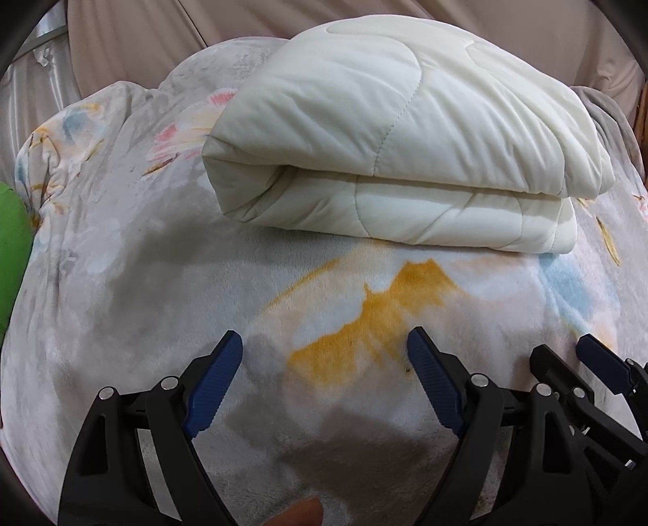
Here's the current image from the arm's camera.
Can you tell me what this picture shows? A cream quilted bundle rests on soft grey fabric with a colourful painted-looking pattern, with black gripper jaws with dark blue pads in the foreground.
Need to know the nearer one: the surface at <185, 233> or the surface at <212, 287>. The surface at <212, 287>.
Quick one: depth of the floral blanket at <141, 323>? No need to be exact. Approx. 5 inches.
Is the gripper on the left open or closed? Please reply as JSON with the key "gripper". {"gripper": "open"}
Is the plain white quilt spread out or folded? Folded up
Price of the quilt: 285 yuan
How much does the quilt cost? The quilt costs 285 yuan.
